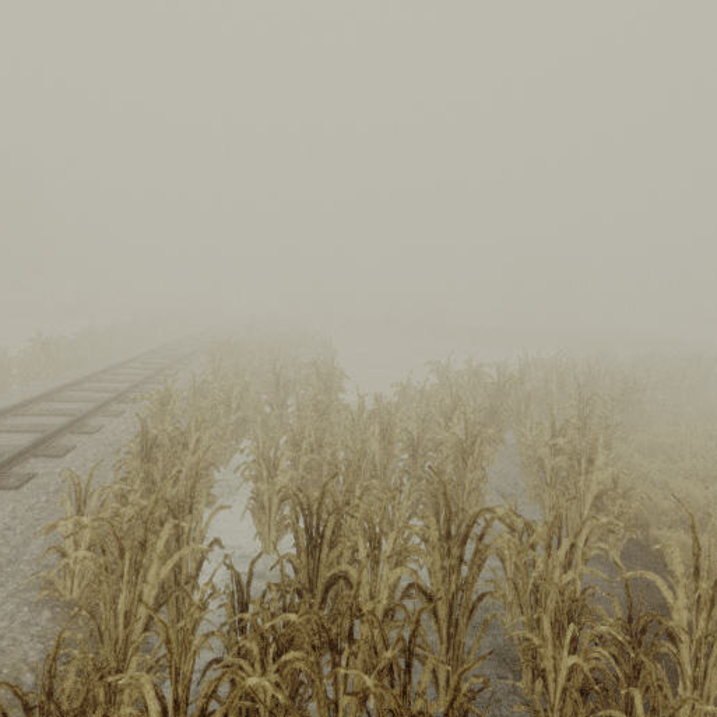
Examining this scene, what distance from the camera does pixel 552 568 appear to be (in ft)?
13.3

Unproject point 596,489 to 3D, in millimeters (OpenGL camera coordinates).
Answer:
(3299, -1805, -6323)

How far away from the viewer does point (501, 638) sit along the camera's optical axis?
4.91 metres

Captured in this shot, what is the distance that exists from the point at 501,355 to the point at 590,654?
3319cm

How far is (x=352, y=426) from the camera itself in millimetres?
8778

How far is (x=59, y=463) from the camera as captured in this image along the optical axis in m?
6.94

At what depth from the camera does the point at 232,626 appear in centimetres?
339

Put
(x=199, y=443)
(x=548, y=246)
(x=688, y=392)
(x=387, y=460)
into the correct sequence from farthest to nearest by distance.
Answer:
1. (x=548, y=246)
2. (x=688, y=392)
3. (x=387, y=460)
4. (x=199, y=443)

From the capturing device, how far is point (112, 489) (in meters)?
4.53

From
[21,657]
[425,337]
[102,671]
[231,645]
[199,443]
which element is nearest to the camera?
[102,671]

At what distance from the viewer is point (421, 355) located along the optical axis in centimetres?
3290

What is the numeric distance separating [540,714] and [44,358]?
1566cm

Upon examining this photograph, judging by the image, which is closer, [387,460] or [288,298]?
[387,460]

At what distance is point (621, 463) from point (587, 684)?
756 centimetres

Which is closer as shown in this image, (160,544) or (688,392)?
(160,544)

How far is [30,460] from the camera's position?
6988mm

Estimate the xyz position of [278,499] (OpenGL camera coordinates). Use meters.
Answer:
(-1.04, -1.84, -5.99)

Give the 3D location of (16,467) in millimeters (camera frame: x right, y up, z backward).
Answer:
(-5062, -1596, -6692)

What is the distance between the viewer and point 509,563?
5.11 m

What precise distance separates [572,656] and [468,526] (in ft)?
3.49

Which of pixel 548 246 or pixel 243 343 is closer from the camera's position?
pixel 243 343
